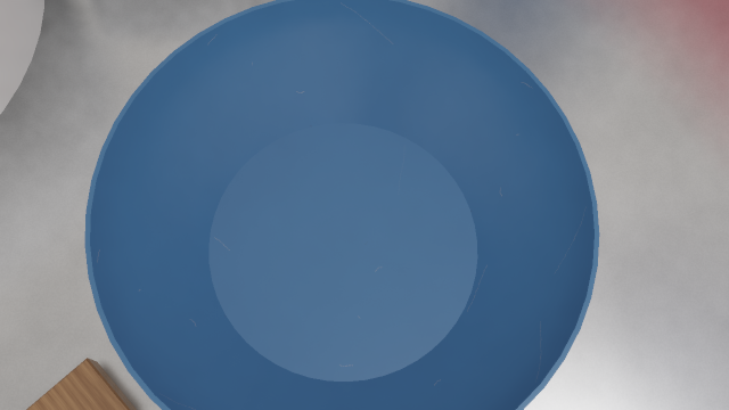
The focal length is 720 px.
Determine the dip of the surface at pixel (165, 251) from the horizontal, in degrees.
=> about 50°
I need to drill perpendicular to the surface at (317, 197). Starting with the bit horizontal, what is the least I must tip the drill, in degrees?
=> about 90°
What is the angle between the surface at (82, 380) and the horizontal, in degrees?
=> about 0°
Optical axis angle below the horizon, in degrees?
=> about 70°
